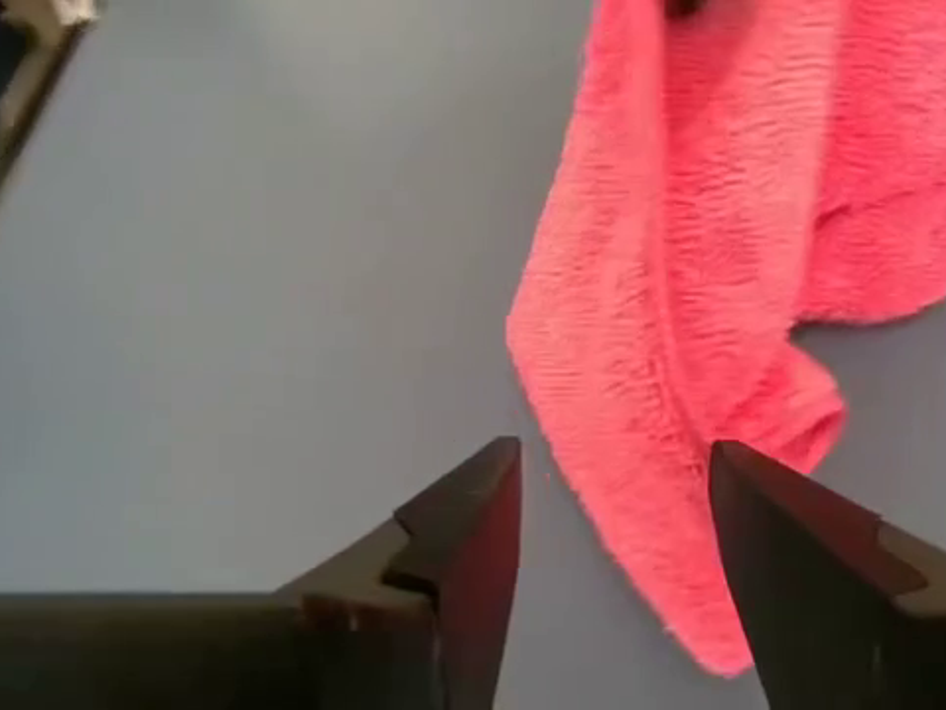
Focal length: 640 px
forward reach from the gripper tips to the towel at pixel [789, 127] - 0.072 metres.
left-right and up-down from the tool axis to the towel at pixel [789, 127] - Right 0.049 metres / up 0.054 metres.
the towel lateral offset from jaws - Right 0.049 metres.
